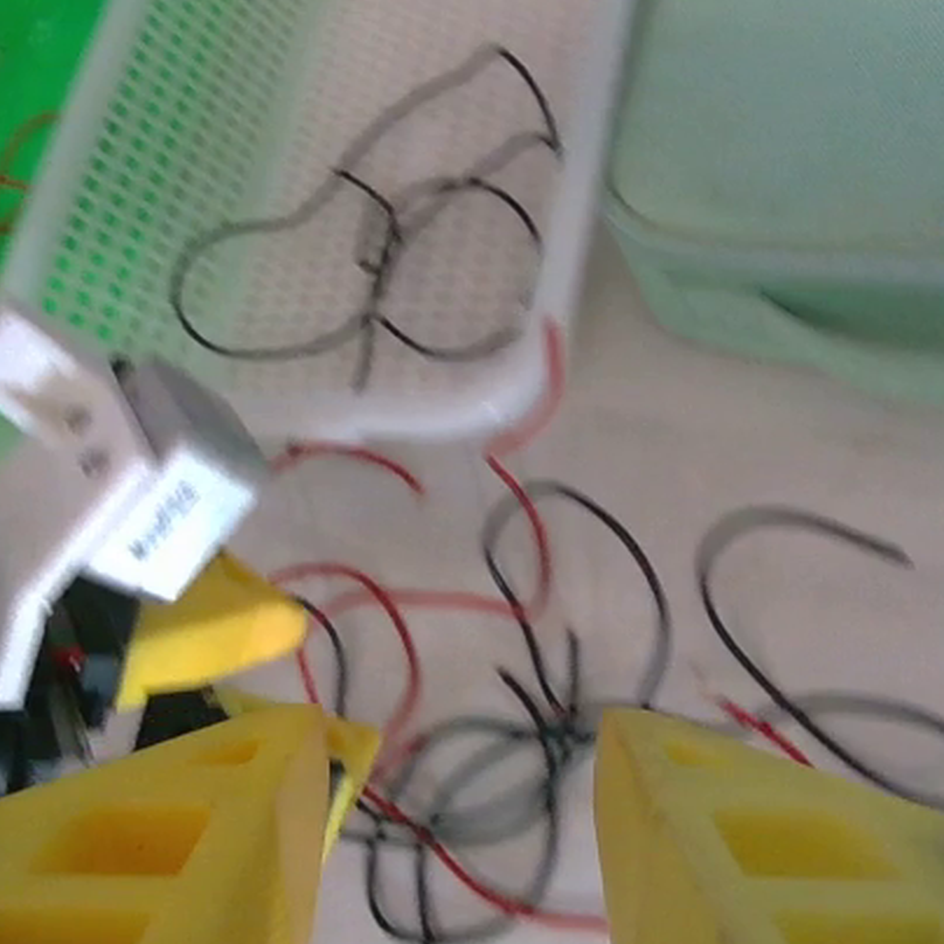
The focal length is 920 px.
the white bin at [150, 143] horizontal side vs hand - left
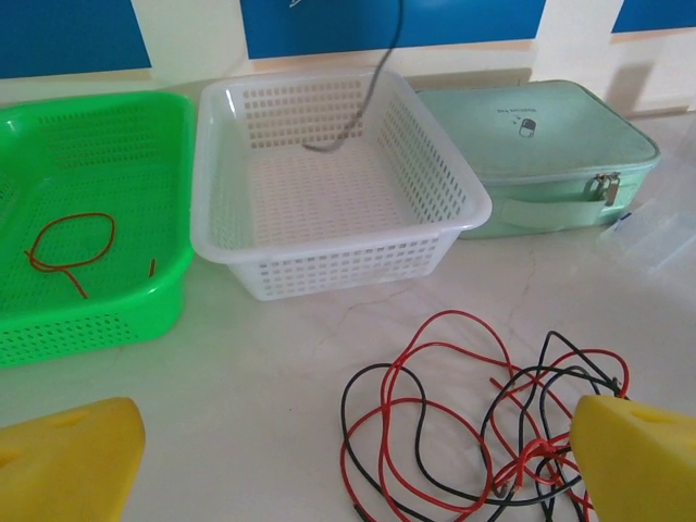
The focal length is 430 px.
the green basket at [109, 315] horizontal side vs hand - left
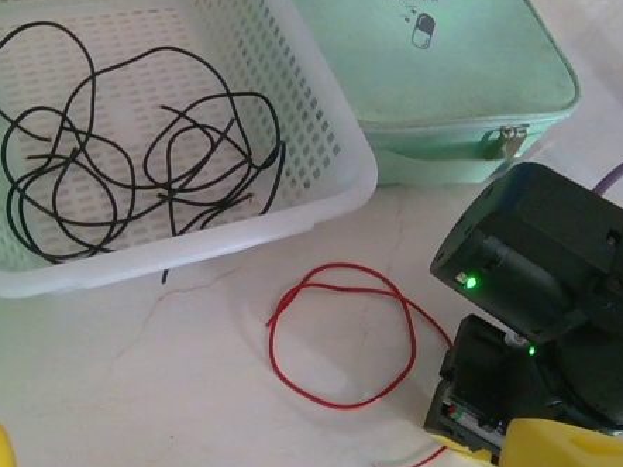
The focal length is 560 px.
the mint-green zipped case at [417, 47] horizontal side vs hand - right
